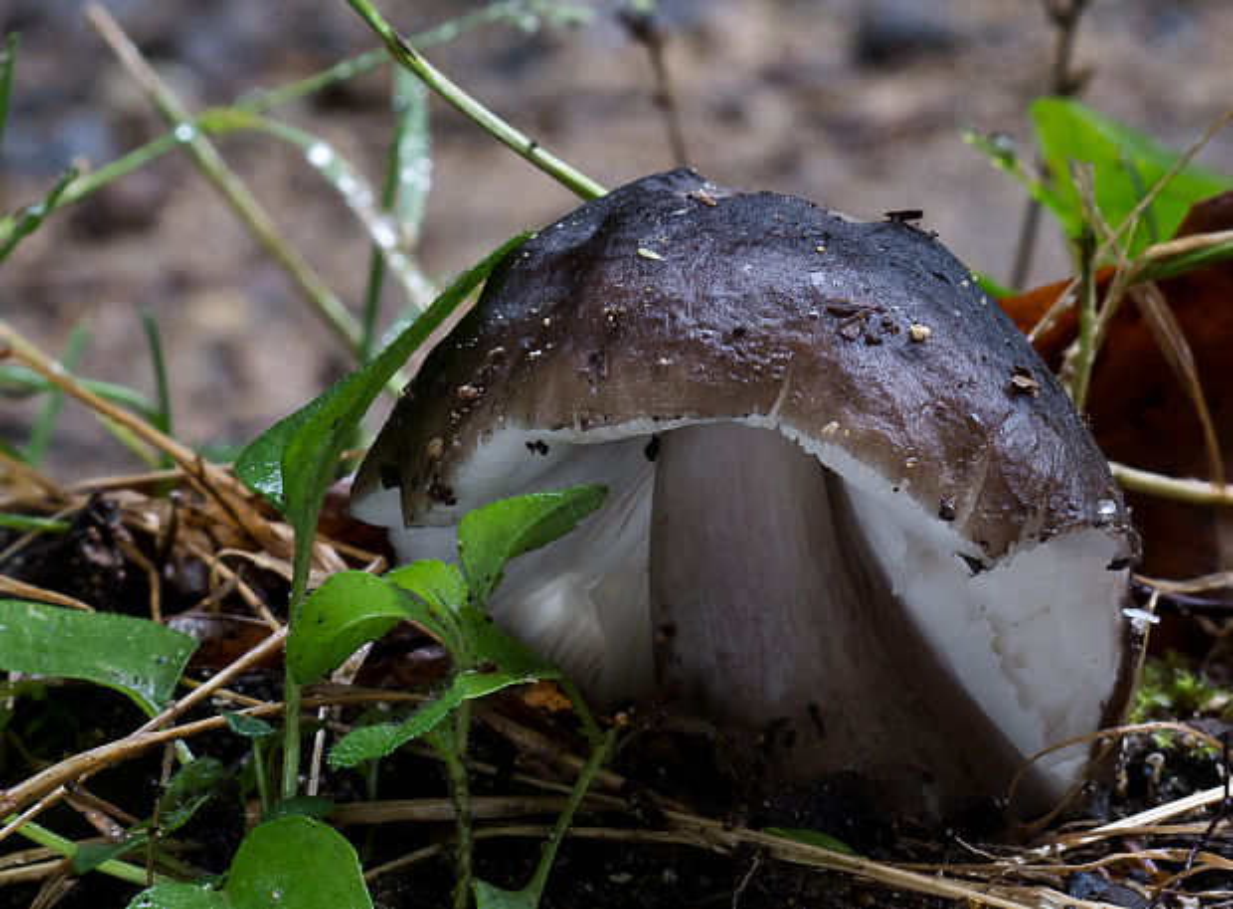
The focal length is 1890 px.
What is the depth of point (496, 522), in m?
0.171
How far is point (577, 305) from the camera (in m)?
0.175
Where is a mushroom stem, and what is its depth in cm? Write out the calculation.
Pixel: (774, 635)
Edge pixels: (663, 436), (933, 814)
Apparent size = √((933 − 663)² + (814 − 436)²) = 465 px
True size ≈ 5.0 cm
Distance from the camera = focal length × true size ÷ apparent size = 1890 × 5.0 ÷ 465 = 20.3 cm
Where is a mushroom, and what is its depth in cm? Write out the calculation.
Pixel: (782, 488)
Edge pixels: (472, 315), (1128, 685)
Apparent size = √((1128 − 472)² + (685 − 315)²) = 753 px
True size ≈ 7.5 cm
Distance from the camera = focal length × true size ÷ apparent size = 1890 × 7.5 ÷ 753 = 18.8 cm
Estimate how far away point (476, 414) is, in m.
0.177
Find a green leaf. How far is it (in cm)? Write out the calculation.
Pixel: (339, 414)
Edge pixels: (263, 494), (522, 235)
Apparent size = √((522 − 263)² + (494 − 235)²) = 366 px
True size ≈ 3.4 cm
Distance from the camera = focal length × true size ÷ apparent size = 1890 × 3.4 ÷ 366 = 17.6 cm
